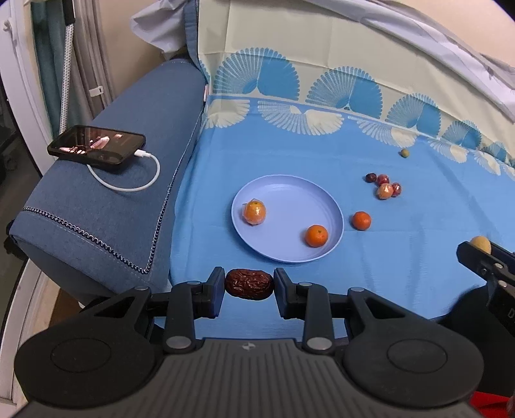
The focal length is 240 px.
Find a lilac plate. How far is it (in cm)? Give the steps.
Pixel: (295, 204)
Edge pixels: (233, 200), (341, 236)
Size in the image = √((341 - 233)² + (236 - 200)²) = 114 px
True size ≈ 20.0 cm
Depth = focal length × true size / size in the image = 240 × 20.0 / 114 = 42.1 cm
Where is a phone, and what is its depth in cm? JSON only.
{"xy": [102, 148], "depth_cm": 27.6}
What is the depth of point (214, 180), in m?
0.487
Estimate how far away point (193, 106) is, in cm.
54.8
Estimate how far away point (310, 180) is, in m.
0.510
